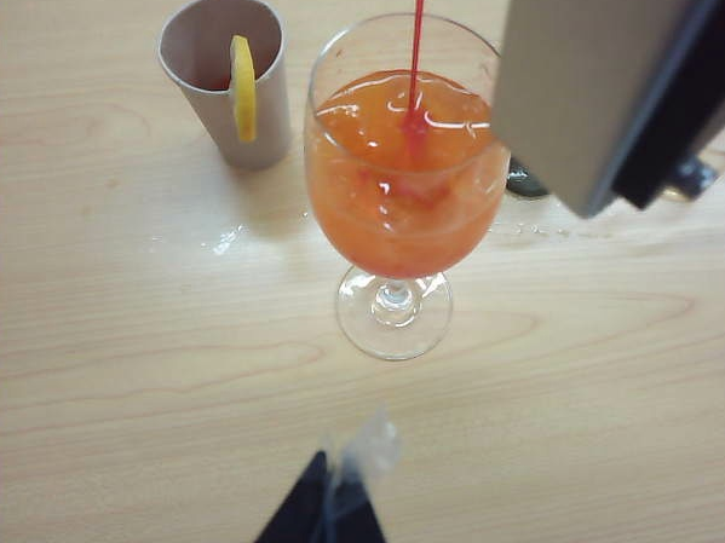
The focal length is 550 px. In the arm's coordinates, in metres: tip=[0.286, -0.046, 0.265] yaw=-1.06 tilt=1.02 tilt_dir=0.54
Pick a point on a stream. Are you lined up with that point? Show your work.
Stream: pixel (419, 23)
Going straight down, the gripper lands at: (379, 535)
Offset right in the picture ≈ 0.018 m
Offset up in the picture ≈ 0.146 m
Picture right, in the arm's axes = (cos(yaw), sin(yaw)) = (cos(-1.06), sin(-1.06)) = (0.489, -0.872)
Picture up, in the arm's axes = (-sin(yaw), cos(yaw)) = (0.872, 0.489)
Move = offset right × picture right + offset up × picture up = 0.018 × (0.489, -0.872) + 0.146 × (0.872, 0.489) = (0.136, 0.056) m
Target = tip + move = (0.286, -0.046) + (0.136, 0.056) = (0.422, 0.010) m
Distance to move = √(0.136² + 0.056²) = 0.147 m
Lined up (within 0.02 m)? 0.147 ≥ 0.02, so no
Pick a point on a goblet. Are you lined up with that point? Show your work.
Goblet: pixel (401, 182)
Going straight down, the gripper lands at: (379, 535)
Offset right in the picture ≈ 0.011 m
Offset up in the picture ≈ 0.089 m
Picture right, in the arm's axes = (cos(yaw), sin(yaw)) = (cos(-1.06), sin(-1.06)) = (0.489, -0.872)
Picture up, in the arm's axes = (-sin(yaw), cos(yaw)) = (0.872, 0.489)
Move = offset right × picture right + offset up × picture up = 0.011 × (0.489, -0.872) + 0.089 × (0.872, 0.489) = (0.083, 0.034) m
Target = tip + move = (0.286, -0.046) + (0.083, 0.034) = (0.369, -0.012) m
Distance to move = √(0.083² + 0.034²) = 0.090 m
Lined up (within 0.02 m)? 0.090 ≥ 0.02, so no
